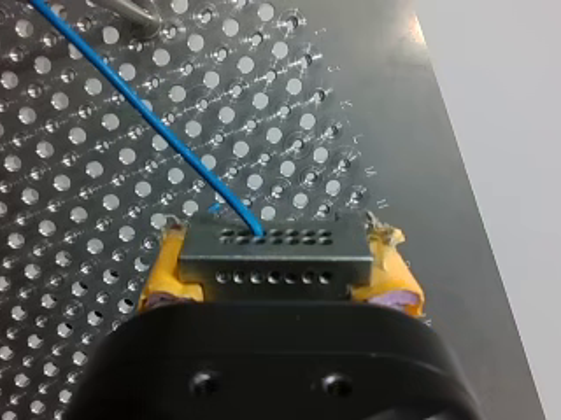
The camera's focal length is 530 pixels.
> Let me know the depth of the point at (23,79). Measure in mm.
314 mm
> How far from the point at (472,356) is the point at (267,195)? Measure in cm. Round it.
18 cm
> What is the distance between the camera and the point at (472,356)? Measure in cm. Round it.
36 cm
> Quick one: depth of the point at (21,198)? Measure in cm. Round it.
33 cm
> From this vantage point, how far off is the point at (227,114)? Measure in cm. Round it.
32 cm
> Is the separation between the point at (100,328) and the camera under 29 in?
Yes
